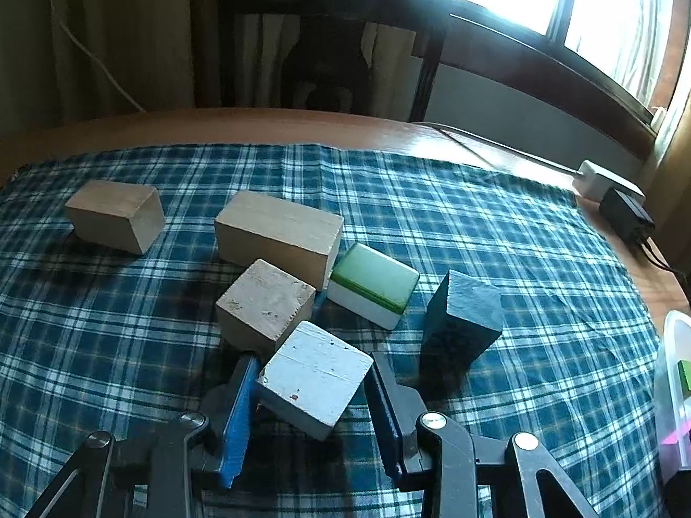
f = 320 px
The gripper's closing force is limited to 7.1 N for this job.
**Width across the green-topped white block at pixel column 373, row 283, please. [cm] Round it. Tell me briefly.**
Looks like 4 centimeters.

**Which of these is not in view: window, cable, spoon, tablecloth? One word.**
Spoon

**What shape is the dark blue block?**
Roughly a cube

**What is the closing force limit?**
The closing force limit is 7.1 N.

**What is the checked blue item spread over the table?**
It is a plaid tablecloth.

